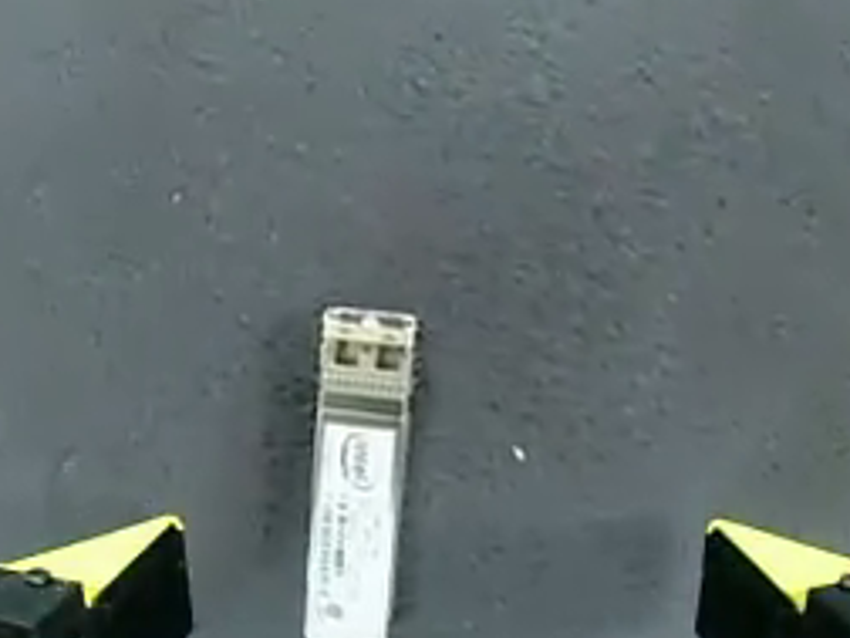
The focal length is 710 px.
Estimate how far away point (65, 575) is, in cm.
7.7
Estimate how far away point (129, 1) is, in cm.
11.4
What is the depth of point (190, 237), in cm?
11.2
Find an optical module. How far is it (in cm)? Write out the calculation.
Pixel: (359, 521)
Edge pixels: (311, 475), (401, 483)
Apparent size = sqrt((401 - 311)**2 + (483 - 475)**2) = 90 px
Physical size ~ 1.4 cm
Depth = focal length * physical size / apparent size = 710 * 1.4 / 90 = 11.0 cm
